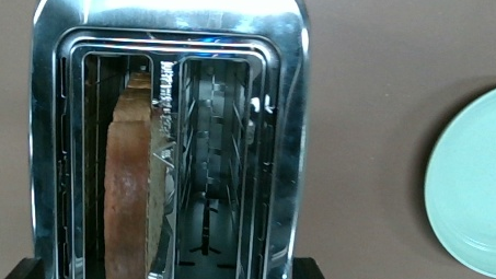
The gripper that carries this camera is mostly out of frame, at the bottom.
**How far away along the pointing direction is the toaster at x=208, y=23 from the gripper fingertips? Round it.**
The remaining forward travel before the fingers are even with the toaster is 6 cm.

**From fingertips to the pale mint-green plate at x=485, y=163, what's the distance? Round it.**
The distance from the fingertips to the pale mint-green plate is 37 cm.

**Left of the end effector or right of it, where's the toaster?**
To line up with the toaster, the gripper must shift right.

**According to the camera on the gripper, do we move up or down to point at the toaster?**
In the wrist camera frame, the gripper points at the toaster by going up.

